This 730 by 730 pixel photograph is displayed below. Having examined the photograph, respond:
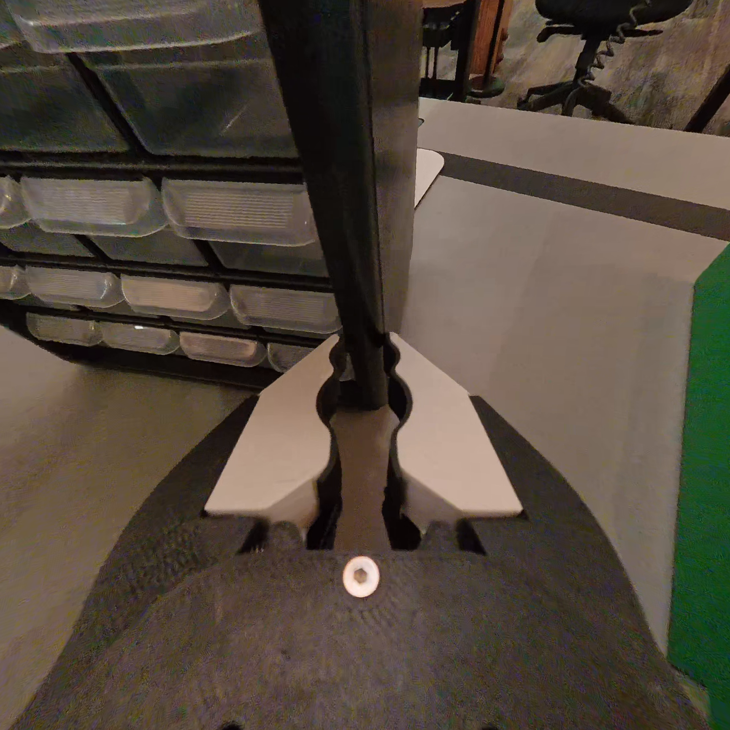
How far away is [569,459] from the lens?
0.620 ft

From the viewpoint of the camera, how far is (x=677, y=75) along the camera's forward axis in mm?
1812

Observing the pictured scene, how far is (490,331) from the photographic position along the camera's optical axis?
24.2 centimetres

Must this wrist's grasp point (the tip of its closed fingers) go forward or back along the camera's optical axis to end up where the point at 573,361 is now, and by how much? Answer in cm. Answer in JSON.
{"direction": "forward", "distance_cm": 7.0}

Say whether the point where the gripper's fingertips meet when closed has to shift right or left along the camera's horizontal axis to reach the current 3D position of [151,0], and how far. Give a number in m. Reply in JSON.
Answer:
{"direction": "left", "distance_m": 0.042}

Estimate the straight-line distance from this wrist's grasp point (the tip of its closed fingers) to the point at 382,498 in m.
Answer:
0.103

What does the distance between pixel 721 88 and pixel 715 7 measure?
2.350 m

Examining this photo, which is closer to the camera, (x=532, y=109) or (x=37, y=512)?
(x=37, y=512)

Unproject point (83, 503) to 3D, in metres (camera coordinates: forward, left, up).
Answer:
(0.201, 0.185, -0.091)

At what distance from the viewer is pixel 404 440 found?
0.079 m

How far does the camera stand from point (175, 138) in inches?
3.51

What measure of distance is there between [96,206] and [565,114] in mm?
2034

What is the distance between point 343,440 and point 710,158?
481mm

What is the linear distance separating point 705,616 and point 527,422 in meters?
0.107

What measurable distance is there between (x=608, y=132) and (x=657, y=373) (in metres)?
0.338

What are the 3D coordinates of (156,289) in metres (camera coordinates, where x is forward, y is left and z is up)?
(0.148, 0.101, 0.037)

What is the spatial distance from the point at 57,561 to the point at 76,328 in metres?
0.143

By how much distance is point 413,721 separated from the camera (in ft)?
0.120

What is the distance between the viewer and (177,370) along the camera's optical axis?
22.7 cm

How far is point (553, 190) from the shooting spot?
0.323 meters

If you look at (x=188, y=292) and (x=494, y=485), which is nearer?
(x=494, y=485)

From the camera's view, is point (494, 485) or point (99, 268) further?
point (99, 268)

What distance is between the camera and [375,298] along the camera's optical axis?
11.5 cm

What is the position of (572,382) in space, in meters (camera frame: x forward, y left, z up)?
(0.214, -0.145, -0.012)

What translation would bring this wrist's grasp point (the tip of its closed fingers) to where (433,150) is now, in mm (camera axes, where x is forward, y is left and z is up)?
(233, -86, 255)

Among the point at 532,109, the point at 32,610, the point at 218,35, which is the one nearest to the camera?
the point at 218,35

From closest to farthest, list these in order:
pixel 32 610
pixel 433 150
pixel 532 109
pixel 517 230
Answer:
pixel 32 610
pixel 517 230
pixel 433 150
pixel 532 109
